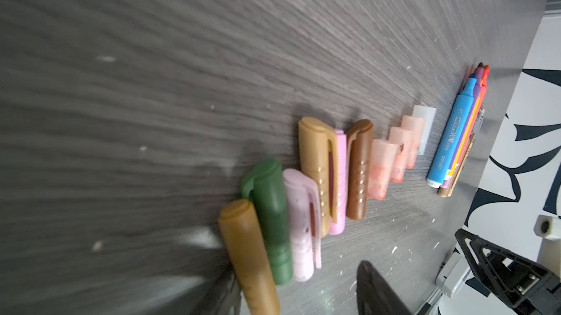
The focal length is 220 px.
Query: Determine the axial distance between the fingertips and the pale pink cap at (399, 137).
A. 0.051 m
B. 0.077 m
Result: B.
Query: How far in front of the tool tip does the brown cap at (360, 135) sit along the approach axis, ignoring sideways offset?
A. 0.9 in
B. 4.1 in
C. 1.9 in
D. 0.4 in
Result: C.
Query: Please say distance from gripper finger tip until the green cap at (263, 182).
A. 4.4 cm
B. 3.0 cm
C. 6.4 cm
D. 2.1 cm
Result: A.
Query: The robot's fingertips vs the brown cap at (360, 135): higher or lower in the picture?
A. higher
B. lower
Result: B.
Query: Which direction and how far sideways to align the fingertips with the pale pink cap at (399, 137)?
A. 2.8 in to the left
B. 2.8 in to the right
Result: B.
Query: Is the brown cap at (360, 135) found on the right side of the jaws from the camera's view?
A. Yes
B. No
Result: A.
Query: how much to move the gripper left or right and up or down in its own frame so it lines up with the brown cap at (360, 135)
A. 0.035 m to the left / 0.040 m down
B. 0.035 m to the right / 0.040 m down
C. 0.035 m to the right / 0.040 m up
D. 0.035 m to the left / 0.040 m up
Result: C.
